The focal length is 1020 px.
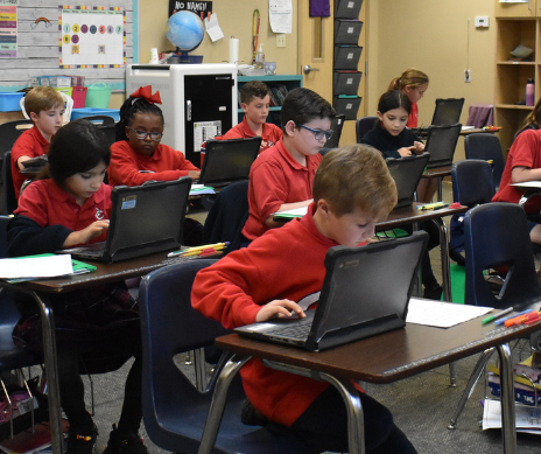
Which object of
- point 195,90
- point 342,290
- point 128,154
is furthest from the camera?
point 195,90

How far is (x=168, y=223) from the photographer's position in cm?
320

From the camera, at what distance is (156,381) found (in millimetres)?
2541

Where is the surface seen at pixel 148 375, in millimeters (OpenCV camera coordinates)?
(-295, 358, 2498)

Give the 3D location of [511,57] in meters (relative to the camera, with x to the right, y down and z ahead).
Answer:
(2.26, -1.59, 9.41)

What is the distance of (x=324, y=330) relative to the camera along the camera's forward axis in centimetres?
213

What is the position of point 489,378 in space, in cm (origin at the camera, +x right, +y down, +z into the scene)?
(80, 55, 372)

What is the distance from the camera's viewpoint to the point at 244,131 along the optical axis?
573cm

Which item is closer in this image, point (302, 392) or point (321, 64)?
point (302, 392)

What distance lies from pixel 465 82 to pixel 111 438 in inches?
286

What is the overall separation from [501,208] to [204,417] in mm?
1417

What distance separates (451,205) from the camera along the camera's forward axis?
164 inches

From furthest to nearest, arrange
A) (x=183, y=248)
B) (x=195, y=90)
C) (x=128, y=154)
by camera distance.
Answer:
1. (x=195, y=90)
2. (x=128, y=154)
3. (x=183, y=248)

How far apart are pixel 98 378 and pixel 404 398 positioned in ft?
4.12

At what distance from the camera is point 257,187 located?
3791 millimetres

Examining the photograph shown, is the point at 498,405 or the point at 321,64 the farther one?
the point at 321,64

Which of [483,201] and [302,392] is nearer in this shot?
[302,392]

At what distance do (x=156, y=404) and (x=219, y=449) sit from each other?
0.27 m

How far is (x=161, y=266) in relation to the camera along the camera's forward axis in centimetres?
266

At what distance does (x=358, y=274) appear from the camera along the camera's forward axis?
212cm

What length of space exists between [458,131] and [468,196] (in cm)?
163

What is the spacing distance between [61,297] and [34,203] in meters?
0.34

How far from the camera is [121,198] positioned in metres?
2.98
